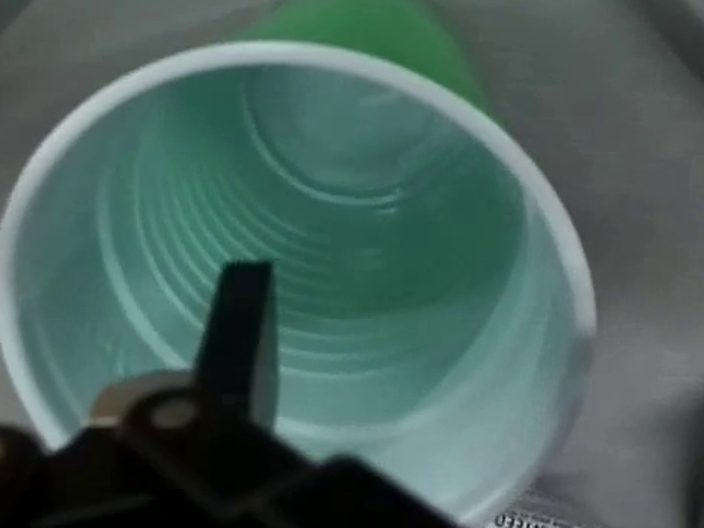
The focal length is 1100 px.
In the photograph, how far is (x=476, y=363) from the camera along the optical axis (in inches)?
8.41

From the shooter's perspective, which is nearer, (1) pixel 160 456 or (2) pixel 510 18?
(1) pixel 160 456

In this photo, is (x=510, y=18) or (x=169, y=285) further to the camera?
(x=510, y=18)

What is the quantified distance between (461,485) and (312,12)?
10.7 centimetres

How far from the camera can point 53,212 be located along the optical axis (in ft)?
0.576

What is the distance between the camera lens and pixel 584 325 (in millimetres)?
164

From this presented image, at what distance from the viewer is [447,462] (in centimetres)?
19.8

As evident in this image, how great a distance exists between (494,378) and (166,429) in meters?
0.103

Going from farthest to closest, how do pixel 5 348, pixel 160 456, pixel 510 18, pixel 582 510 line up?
1. pixel 582 510
2. pixel 510 18
3. pixel 5 348
4. pixel 160 456

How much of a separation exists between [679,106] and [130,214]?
139mm

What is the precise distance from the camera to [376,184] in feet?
0.923

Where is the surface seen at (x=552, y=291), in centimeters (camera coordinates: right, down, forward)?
(3.2, 0.4, 17.6)

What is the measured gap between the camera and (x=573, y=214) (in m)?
0.286

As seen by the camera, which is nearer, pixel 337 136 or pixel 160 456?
pixel 160 456

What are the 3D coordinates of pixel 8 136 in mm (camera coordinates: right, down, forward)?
(-91, -34, 291)

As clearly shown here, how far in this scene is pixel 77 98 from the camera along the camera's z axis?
28.4 centimetres

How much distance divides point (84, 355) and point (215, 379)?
0.241 feet

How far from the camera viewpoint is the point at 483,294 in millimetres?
228

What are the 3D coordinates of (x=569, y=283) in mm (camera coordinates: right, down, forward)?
(32, 3, 164)

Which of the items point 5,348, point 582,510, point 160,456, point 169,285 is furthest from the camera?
point 582,510

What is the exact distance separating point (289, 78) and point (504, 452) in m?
0.124

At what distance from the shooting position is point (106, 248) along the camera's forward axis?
0.203 meters

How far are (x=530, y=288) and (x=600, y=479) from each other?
5.69 inches
